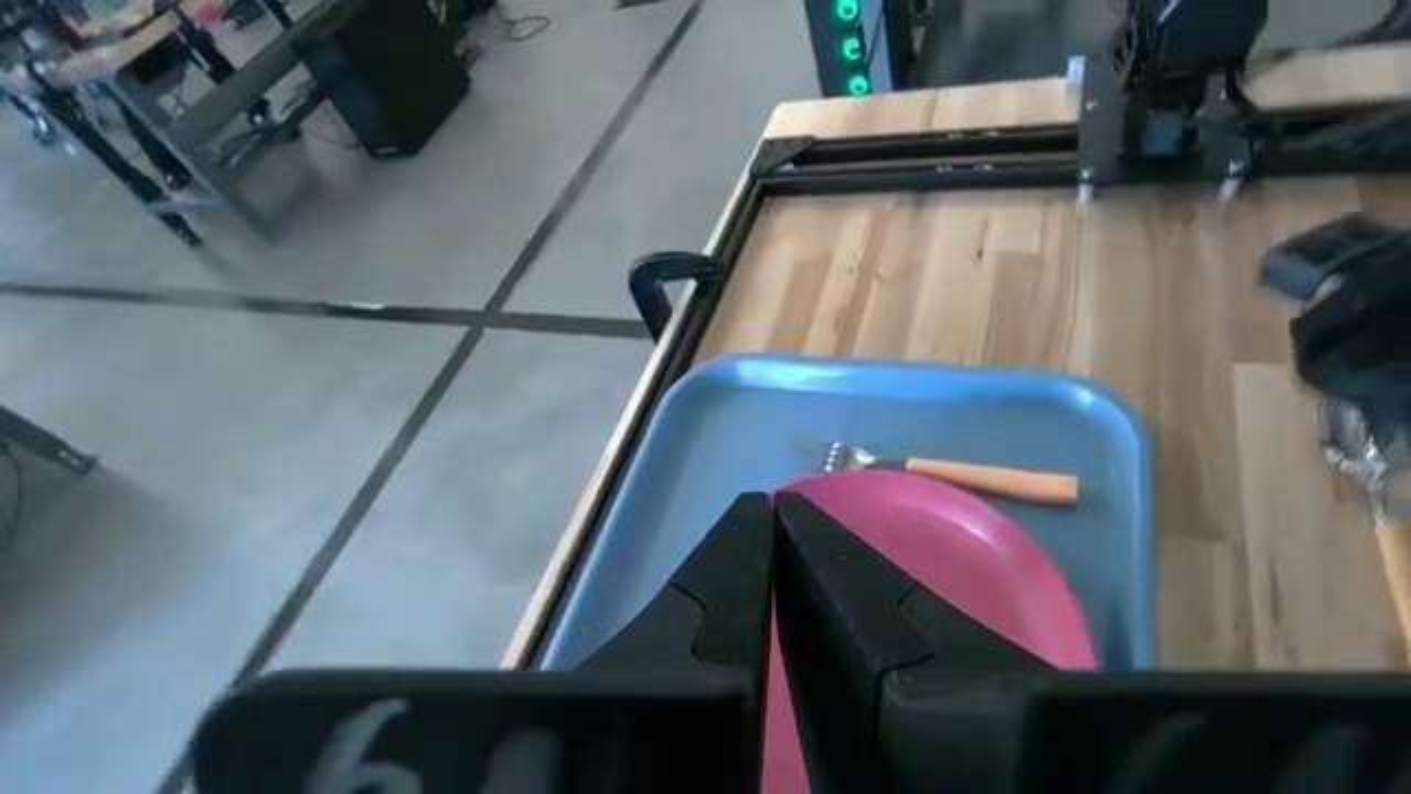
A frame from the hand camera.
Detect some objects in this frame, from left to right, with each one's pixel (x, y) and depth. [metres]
black computer tower: [393, 73]; 3.242 m
black clamp: [649, 279]; 0.700 m
blue tray: [730, 426]; 0.587 m
pink plate: [944, 537]; 0.461 m
fork with wooden handle: [1048, 488]; 0.460 m

